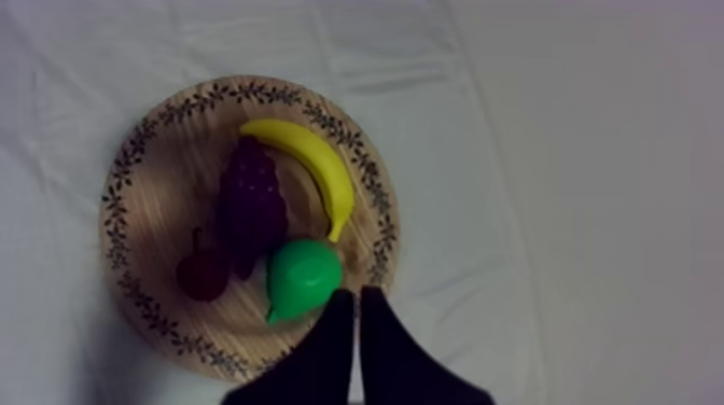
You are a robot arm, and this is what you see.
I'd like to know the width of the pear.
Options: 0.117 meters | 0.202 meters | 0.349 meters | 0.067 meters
0.067 meters
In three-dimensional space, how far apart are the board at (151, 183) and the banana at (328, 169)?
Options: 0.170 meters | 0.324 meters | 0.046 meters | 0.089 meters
0.170 meters
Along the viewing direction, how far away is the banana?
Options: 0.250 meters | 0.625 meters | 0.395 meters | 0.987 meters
0.395 meters
